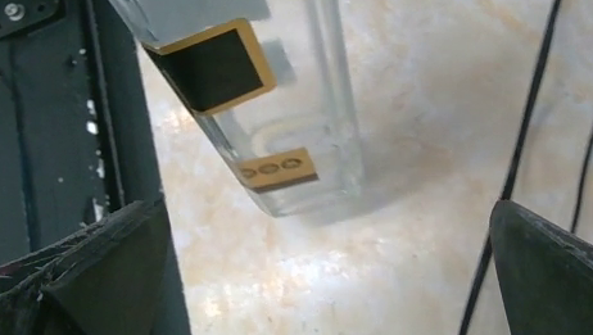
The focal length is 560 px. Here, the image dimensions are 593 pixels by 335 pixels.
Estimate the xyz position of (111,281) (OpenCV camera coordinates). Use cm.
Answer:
(-3.7, 2.3, 11.6)

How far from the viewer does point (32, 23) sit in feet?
1.435

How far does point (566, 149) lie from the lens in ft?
1.022

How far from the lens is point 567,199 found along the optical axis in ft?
1.005

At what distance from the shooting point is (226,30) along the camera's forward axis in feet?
0.557

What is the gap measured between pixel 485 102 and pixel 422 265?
0.348 feet

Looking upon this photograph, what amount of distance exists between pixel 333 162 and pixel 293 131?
0.042 m

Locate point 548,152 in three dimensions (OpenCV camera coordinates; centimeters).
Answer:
(14.8, -0.9, 31.4)

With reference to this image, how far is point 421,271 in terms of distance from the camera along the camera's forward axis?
0.324m

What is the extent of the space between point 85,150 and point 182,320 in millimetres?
141

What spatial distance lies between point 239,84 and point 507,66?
0.206 m

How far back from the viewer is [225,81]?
0.190 m

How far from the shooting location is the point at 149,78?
40.9 centimetres

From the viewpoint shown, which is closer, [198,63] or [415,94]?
[198,63]

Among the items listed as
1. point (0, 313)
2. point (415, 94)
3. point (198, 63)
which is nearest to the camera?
point (0, 313)

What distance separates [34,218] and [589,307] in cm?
39.5

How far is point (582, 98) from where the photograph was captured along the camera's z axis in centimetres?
31.4

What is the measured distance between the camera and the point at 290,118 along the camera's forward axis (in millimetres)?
220

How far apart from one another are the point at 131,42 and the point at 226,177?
0.137 m

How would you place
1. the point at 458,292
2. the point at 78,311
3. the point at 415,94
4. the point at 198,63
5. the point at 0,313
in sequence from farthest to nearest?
the point at 415,94, the point at 458,292, the point at 198,63, the point at 78,311, the point at 0,313

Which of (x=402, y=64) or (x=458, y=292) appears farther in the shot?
(x=402, y=64)

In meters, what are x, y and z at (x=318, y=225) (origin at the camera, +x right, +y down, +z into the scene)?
(0.015, 0.036, 0.348)

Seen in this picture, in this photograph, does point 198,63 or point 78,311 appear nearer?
point 78,311
